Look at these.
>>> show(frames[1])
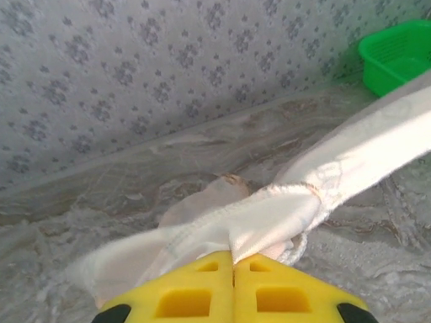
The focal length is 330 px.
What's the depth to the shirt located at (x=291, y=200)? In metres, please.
0.100m
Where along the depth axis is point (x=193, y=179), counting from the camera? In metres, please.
0.630m
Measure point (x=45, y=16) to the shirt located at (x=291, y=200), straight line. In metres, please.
0.493m
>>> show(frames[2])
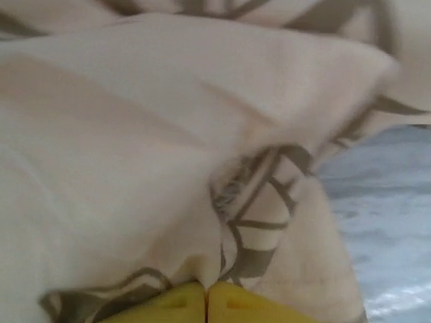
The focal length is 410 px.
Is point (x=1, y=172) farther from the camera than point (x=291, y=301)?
Nope
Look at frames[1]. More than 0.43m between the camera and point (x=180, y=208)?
Yep
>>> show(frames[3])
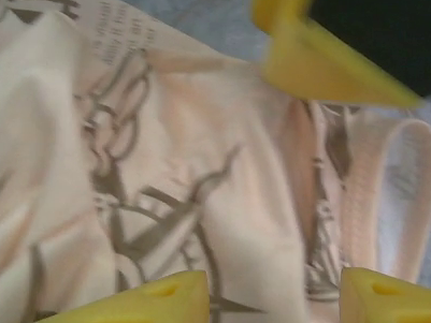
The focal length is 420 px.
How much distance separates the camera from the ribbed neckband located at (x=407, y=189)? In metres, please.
0.185m
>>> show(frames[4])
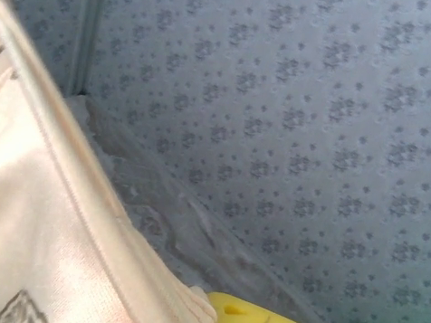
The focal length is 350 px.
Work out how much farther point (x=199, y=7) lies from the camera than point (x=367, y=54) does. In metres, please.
0.146m
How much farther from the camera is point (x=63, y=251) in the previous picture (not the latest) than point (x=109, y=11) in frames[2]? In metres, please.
0.039m
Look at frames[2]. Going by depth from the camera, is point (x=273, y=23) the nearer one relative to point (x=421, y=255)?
Yep
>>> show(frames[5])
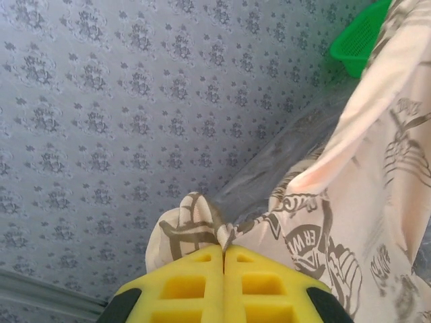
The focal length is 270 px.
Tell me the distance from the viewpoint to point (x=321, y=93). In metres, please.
0.784m
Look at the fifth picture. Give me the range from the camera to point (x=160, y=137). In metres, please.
0.609m
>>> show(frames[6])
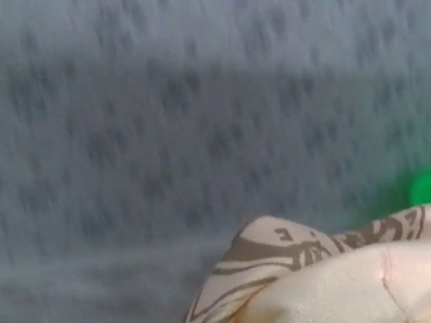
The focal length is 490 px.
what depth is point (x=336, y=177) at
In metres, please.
0.621m
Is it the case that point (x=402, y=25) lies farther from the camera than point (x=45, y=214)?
Nope
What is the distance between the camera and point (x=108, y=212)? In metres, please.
0.541m
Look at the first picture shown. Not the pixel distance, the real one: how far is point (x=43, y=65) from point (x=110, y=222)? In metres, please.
0.275m
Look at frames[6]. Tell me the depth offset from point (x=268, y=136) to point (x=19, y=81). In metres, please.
-0.130m
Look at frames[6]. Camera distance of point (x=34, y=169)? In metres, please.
0.462m
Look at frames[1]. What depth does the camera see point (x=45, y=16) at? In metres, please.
0.459m
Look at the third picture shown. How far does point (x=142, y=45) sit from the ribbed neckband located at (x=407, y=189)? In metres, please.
0.136m
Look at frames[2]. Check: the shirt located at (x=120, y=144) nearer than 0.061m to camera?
Nope
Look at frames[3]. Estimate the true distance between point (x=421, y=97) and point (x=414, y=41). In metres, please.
0.015m
